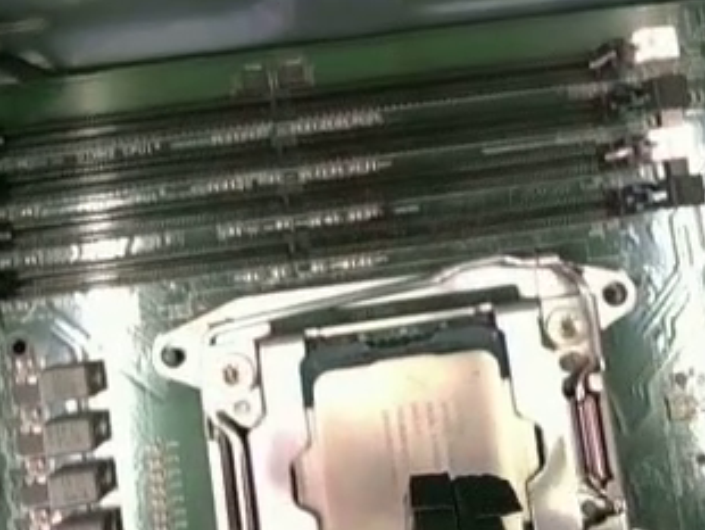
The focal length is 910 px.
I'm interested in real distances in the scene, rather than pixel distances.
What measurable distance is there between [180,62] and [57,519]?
98 mm

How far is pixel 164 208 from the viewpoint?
19.2 cm

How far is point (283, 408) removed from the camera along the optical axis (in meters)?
0.187

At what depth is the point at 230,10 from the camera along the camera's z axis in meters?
0.181

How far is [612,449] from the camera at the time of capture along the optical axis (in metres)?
0.189

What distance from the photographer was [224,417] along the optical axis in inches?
7.47

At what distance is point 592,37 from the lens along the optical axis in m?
0.193

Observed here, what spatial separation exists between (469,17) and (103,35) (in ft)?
0.256

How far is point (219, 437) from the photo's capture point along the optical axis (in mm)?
190

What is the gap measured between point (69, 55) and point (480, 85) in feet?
0.292

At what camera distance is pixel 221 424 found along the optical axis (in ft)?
0.621

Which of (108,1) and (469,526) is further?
(108,1)

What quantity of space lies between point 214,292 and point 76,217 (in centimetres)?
3.3

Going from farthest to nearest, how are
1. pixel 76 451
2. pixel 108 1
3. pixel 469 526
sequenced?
pixel 76 451
pixel 108 1
pixel 469 526

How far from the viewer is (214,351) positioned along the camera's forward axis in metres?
0.190

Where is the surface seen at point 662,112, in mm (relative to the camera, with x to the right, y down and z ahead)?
(63, -31, 180)

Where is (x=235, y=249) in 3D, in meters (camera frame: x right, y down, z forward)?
(-0.025, -0.004, 0.192)

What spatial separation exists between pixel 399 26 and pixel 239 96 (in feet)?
0.124

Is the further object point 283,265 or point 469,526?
point 283,265

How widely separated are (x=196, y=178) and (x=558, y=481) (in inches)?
3.83

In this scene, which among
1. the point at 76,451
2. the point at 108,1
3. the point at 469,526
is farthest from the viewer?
the point at 76,451

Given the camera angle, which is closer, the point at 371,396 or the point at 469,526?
the point at 469,526

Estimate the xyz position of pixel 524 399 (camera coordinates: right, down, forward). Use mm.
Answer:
(35, 27, 187)
